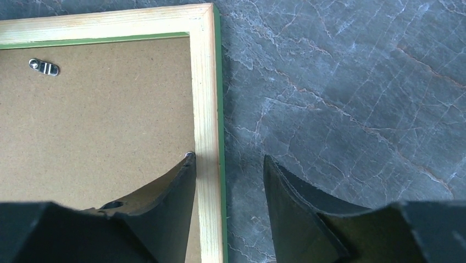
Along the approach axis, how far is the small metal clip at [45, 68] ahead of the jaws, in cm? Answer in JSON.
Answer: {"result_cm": 5.5}
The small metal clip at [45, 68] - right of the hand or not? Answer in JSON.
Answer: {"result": false}
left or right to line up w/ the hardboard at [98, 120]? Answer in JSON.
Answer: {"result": "left"}
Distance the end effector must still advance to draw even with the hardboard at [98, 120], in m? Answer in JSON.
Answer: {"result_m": 0.028}
